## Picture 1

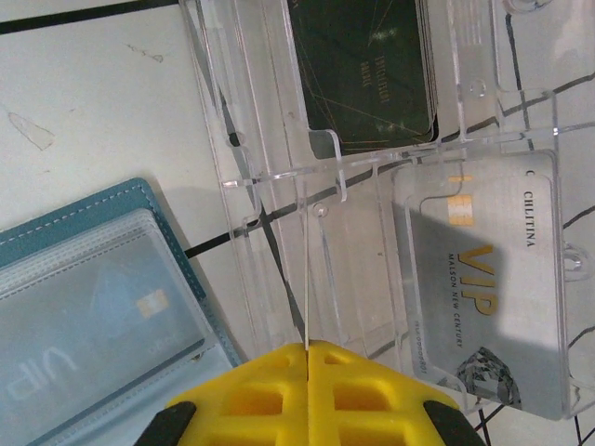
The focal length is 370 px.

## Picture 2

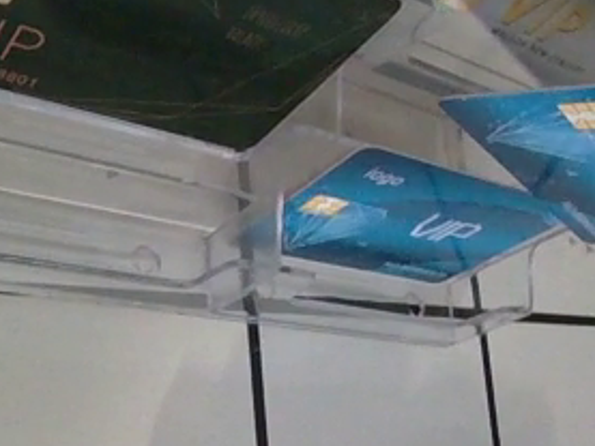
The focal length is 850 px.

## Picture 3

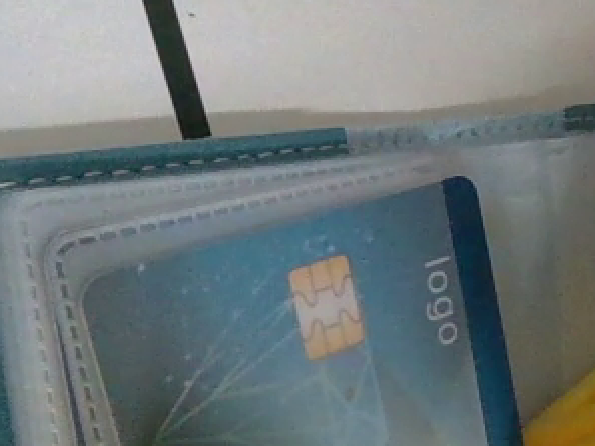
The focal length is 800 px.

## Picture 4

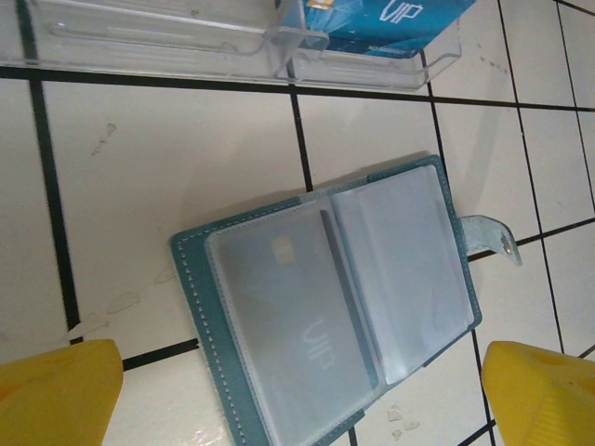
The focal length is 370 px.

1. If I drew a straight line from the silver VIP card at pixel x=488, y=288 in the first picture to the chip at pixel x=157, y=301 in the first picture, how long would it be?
12.5 cm.
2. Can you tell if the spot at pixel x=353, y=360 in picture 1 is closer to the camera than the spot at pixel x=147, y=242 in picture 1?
Yes.
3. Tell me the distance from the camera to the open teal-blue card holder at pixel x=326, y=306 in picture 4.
15.8 cm.
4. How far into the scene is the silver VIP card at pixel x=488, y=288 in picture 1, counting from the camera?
12.8 cm.
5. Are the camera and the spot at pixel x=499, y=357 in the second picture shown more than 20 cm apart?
Yes.
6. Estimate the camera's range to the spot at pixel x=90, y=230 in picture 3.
8.2 cm.
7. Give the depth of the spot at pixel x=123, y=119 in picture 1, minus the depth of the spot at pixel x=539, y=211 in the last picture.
-12.9 cm.
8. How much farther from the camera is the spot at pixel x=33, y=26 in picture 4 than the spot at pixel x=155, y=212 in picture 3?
3.4 cm.
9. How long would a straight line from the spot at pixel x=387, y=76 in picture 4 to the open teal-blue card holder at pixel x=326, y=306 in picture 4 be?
13.1 cm.
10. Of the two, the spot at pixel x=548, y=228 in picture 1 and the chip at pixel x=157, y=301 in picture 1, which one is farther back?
The chip at pixel x=157, y=301 in picture 1.
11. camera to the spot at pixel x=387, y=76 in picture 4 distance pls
20.2 cm.
